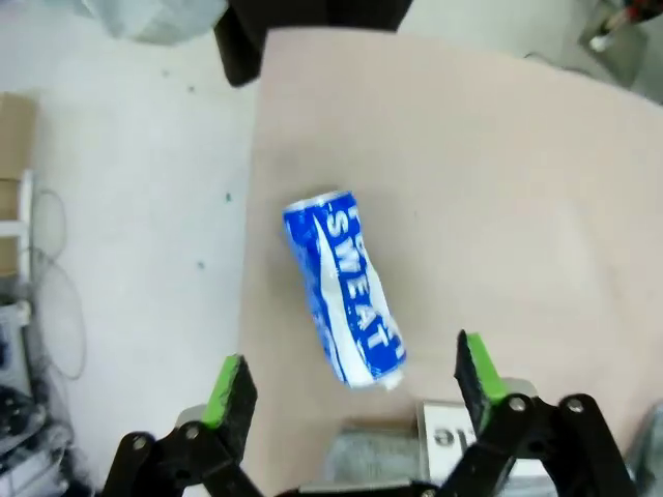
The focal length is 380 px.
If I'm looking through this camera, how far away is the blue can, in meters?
0.240 m.
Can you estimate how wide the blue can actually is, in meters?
0.051 m.
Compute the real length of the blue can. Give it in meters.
0.129 m.
